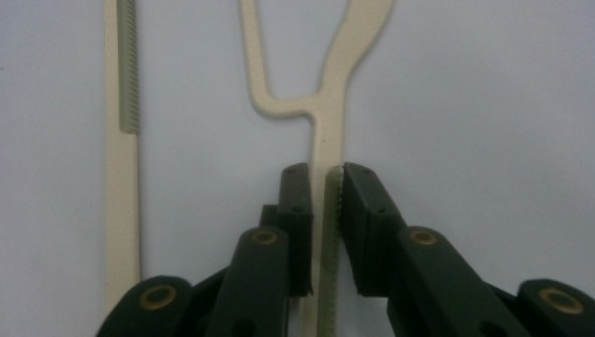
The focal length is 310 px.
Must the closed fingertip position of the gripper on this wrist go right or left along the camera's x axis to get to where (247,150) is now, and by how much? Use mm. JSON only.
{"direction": "left", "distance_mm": 24}

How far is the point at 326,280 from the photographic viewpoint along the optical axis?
0.088 metres

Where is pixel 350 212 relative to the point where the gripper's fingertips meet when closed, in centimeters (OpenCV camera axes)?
(0.6, 0.6, -2.7)

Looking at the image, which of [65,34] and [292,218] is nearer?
[292,218]

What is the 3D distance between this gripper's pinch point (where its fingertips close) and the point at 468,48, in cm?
8.4

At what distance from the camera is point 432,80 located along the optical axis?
0.369ft

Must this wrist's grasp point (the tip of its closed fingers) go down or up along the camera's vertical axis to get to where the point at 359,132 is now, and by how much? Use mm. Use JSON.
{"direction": "up", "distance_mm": 18}

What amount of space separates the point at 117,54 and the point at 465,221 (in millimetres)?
136

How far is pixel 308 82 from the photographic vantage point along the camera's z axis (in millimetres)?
101

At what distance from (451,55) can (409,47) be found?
0.063 feet

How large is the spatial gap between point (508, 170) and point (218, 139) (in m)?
0.106

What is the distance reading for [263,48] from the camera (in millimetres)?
107

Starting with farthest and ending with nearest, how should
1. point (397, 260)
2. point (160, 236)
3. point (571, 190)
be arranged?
point (571, 190) → point (160, 236) → point (397, 260)

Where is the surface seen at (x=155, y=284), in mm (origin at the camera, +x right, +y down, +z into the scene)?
(-28, 23, 59)

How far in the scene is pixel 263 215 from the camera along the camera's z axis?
0.083 m

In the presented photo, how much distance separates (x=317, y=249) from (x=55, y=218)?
0.080 m

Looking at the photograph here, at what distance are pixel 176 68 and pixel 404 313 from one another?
0.331 feet

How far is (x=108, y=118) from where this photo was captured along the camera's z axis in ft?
0.321

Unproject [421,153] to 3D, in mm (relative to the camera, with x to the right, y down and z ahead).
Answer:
(47, -6, 115)

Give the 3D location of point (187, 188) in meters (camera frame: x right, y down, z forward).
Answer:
(-0.034, 0.006, 0.094)

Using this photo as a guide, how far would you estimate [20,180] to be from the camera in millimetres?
106

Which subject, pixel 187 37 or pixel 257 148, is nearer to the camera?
pixel 257 148

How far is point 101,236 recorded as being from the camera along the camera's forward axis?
0.090 m

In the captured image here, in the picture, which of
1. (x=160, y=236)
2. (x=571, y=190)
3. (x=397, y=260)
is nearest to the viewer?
(x=397, y=260)

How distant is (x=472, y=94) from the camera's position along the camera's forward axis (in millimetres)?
120

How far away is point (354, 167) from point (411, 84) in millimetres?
41

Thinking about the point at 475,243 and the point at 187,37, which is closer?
the point at 475,243
